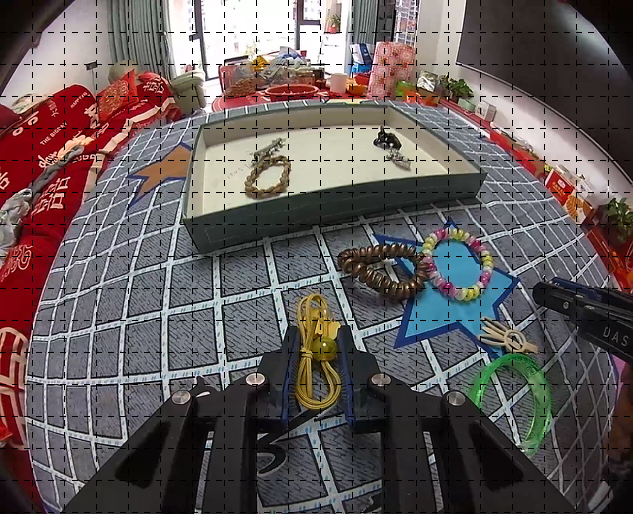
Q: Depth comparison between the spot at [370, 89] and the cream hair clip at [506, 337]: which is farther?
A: the spot at [370, 89]
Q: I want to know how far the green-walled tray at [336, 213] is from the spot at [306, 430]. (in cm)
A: 14.8 centimetres
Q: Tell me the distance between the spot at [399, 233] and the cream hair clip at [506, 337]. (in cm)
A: 11.5 centimetres
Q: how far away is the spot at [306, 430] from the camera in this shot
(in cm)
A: 10.3 centimetres
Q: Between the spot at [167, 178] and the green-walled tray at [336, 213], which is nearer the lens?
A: the green-walled tray at [336, 213]
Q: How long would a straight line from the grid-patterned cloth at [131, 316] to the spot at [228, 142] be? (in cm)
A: 24.7 centimetres
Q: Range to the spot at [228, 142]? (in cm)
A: 27.6 centimetres
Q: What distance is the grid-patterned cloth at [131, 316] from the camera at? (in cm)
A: 13.3 centimetres
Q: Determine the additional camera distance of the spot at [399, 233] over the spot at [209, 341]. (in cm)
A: 5.5 centimetres
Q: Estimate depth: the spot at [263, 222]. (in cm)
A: 16.4 centimetres
